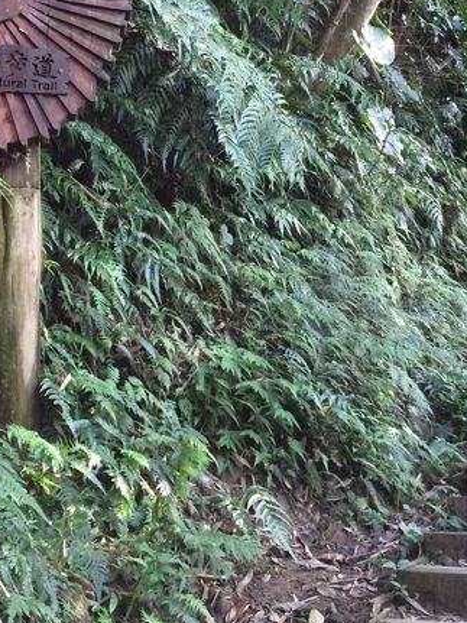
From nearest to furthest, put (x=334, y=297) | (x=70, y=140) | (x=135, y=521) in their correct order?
(x=135, y=521)
(x=70, y=140)
(x=334, y=297)

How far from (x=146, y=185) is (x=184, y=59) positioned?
64 cm

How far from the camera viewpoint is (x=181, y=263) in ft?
14.0

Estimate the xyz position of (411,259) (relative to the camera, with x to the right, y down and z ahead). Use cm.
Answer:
(119, -35, 641)

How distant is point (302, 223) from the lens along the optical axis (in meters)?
5.35

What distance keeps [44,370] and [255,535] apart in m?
1.00

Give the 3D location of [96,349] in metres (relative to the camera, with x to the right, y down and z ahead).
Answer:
(-0.52, 0.14, 3.67)

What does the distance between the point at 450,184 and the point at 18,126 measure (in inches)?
209

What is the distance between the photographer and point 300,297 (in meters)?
4.78

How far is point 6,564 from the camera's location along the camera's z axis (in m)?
2.58

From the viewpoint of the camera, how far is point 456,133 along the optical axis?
8.43m

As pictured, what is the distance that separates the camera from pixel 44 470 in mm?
3069

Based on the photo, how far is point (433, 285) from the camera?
6.34 m

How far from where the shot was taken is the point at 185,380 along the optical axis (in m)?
4.00

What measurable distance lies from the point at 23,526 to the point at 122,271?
4.35ft

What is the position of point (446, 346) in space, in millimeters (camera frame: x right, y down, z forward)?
(1310, 210, 5909)

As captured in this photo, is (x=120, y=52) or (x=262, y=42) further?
(x=262, y=42)

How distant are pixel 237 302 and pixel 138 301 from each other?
26.2 inches

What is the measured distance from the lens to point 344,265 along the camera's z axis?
5.43 metres

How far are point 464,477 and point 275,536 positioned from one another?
142 cm

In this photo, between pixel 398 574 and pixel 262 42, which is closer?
pixel 398 574

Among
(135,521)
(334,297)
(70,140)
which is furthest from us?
(334,297)

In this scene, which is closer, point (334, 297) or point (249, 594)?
point (249, 594)
